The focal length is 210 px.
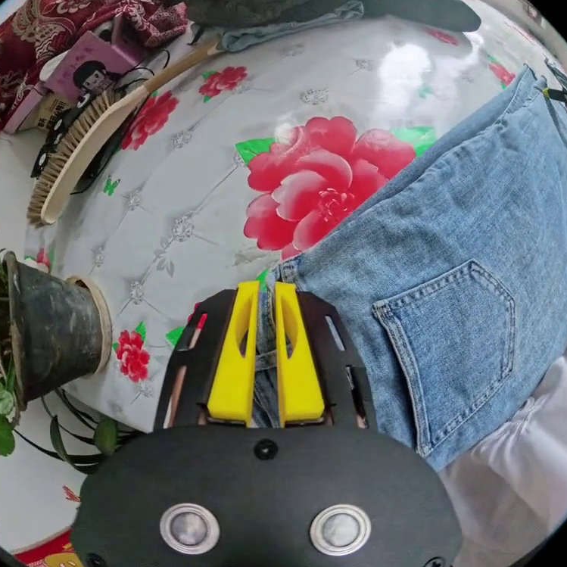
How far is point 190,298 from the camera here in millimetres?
272

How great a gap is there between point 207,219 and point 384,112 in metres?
0.293

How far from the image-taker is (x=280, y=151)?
0.250 metres

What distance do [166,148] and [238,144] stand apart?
0.471 ft

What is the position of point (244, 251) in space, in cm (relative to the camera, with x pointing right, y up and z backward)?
(-4.9, 4.0, -25.9)

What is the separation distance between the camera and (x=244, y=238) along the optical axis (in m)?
0.259

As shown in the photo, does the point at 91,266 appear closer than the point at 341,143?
No

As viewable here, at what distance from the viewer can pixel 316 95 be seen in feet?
0.790

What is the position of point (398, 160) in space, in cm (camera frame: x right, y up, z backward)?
(14.7, 15.3, -22.2)

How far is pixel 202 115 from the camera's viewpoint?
27.6 cm

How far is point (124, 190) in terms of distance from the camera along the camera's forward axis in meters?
0.307

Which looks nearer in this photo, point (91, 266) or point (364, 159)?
point (364, 159)

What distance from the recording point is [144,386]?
0.283 meters

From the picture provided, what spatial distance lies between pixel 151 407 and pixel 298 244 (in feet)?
1.157

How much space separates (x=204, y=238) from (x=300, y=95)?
0.859 feet

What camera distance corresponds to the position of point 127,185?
1.003 feet

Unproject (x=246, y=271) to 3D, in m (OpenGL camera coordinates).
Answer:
(-0.045, 0.015, -0.258)

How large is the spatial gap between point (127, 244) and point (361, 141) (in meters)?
0.393

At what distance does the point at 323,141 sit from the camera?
239 millimetres

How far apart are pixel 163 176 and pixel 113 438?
62.1cm
